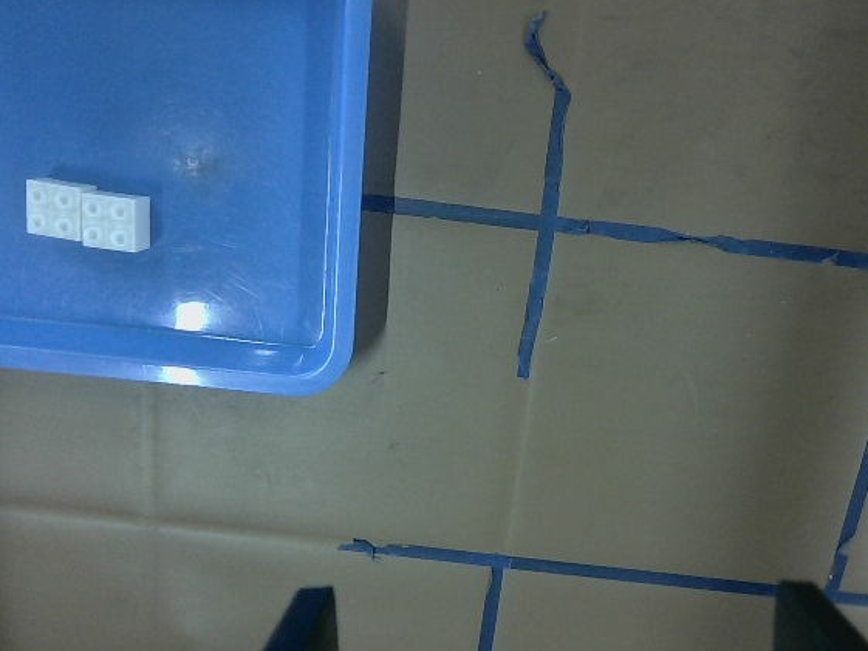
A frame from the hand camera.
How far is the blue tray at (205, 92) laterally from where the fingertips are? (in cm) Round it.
Left: 19 cm
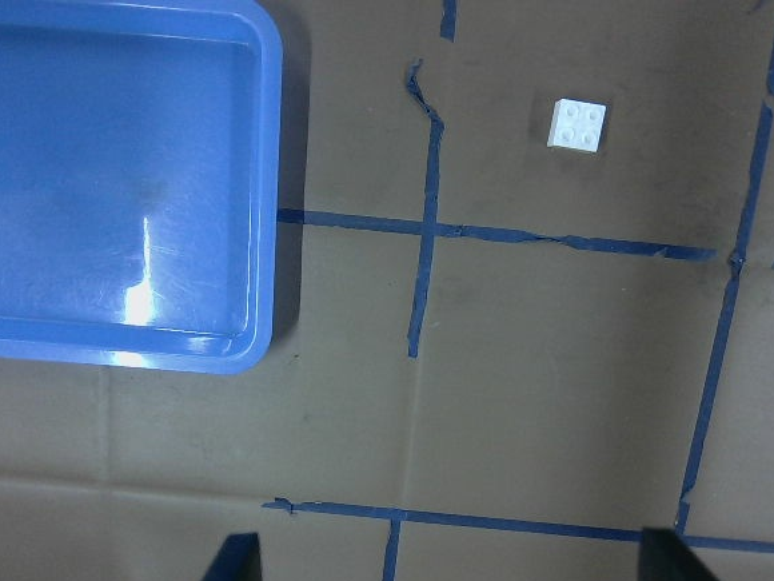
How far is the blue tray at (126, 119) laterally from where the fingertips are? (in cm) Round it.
Left: 22 cm
